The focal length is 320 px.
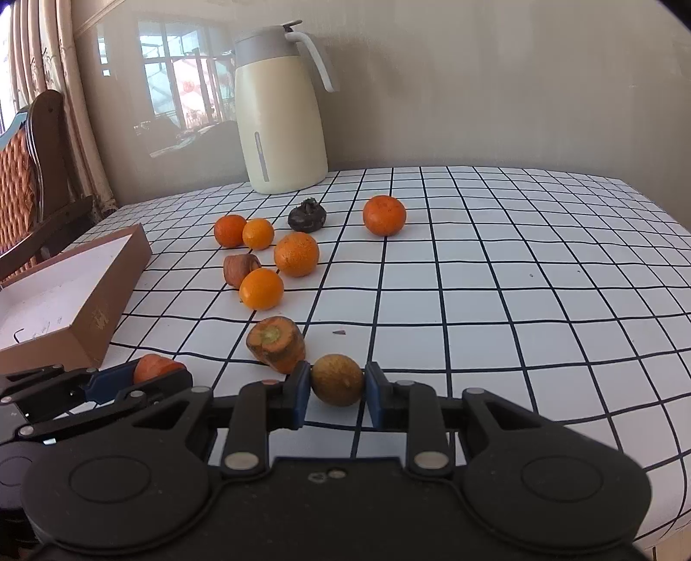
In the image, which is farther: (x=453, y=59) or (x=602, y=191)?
(x=453, y=59)

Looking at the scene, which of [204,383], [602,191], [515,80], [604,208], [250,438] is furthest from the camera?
[515,80]

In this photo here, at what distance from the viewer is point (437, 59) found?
42.7 centimetres

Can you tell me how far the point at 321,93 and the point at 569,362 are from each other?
0.555 meters

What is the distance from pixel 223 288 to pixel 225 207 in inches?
10.00

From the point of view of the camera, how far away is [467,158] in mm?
518

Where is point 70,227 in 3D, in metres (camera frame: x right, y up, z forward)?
(-0.676, 0.167, 0.594)

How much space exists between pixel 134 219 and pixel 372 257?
531 mm

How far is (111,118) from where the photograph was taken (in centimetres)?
57.8

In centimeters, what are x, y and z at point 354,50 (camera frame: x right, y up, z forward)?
(2.9, 42.2, 44.5)

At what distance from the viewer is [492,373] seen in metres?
0.169

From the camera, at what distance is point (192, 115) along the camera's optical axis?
56.2 centimetres

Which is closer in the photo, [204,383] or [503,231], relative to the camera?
[204,383]

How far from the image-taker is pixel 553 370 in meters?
0.160

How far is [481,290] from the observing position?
0.763ft

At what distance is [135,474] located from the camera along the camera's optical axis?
0.045 m

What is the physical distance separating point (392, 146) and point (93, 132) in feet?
2.553

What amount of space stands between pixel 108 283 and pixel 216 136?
1.505 ft

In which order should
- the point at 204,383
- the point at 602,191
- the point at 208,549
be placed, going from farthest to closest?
the point at 602,191
the point at 204,383
the point at 208,549

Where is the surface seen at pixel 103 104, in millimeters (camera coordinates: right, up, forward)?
(-600, 486, 553)

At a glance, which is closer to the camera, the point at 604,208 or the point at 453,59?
the point at 604,208

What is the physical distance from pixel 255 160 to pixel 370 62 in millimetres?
268

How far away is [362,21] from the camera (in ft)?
1.340
